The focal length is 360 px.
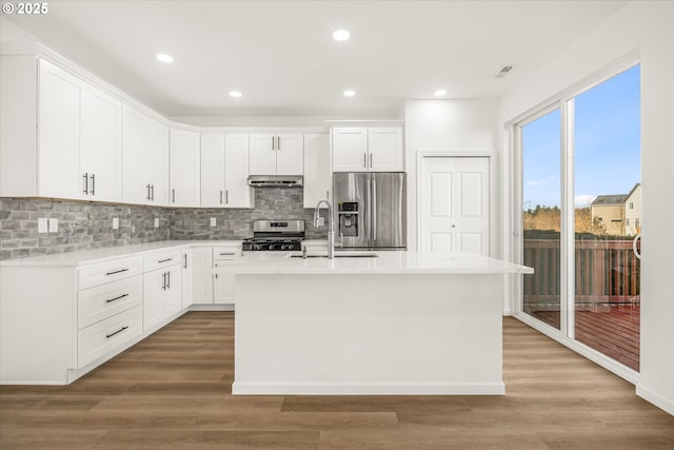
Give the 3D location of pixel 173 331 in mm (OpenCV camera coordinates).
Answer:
(-1776, 1154, 3953)

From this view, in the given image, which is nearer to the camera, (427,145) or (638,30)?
(638,30)

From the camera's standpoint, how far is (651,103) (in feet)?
7.78

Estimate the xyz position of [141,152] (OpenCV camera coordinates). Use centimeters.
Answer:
(-218, -81, 407)

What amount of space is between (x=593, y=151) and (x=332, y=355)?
9.10 ft

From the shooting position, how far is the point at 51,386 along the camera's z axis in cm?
262

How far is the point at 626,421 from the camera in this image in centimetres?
215

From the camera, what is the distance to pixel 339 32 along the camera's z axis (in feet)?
9.73

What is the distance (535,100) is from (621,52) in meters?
1.15

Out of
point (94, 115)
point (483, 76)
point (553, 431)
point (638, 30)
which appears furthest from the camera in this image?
point (483, 76)

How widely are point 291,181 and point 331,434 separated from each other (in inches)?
136

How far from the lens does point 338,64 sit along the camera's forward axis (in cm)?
358

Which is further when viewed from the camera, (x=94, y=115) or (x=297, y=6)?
(x=94, y=115)

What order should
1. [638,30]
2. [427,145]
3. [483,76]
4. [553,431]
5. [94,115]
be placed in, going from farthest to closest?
1. [427,145]
2. [483,76]
3. [94,115]
4. [638,30]
5. [553,431]

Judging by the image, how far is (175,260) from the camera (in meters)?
4.30

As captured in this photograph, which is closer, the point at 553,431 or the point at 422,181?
the point at 553,431

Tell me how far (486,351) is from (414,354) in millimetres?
481

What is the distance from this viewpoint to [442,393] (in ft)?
8.02

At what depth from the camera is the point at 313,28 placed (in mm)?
2930

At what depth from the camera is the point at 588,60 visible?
9.89 ft

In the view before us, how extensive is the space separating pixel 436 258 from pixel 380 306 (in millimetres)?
550

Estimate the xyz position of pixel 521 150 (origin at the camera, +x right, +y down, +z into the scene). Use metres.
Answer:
(2.20, -0.89, 4.34)

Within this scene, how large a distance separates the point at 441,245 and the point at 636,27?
280 centimetres
